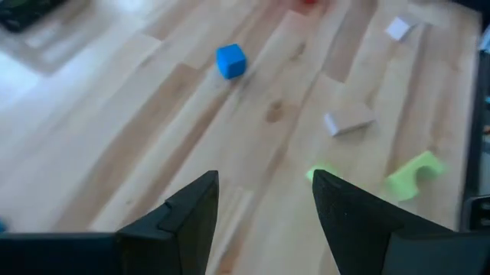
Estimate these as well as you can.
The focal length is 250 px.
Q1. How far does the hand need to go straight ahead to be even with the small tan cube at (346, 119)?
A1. About 8 inches.

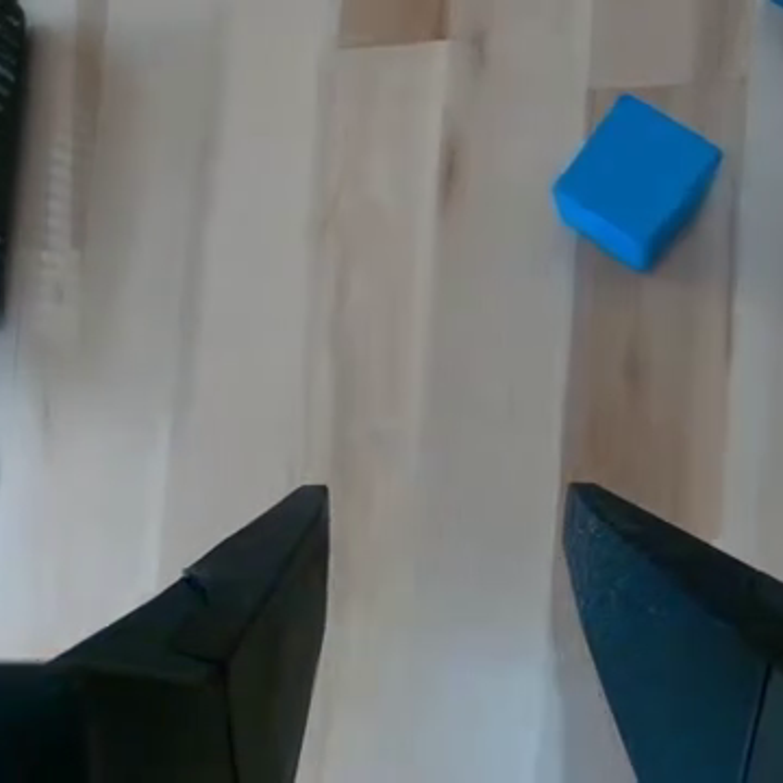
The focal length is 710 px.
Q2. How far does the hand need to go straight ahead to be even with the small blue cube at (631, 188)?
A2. About 3 inches.

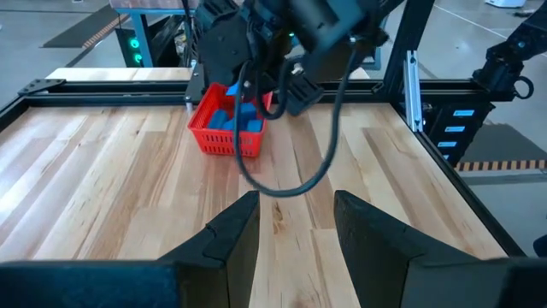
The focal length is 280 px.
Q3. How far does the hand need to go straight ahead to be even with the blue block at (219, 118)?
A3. About 15 inches.

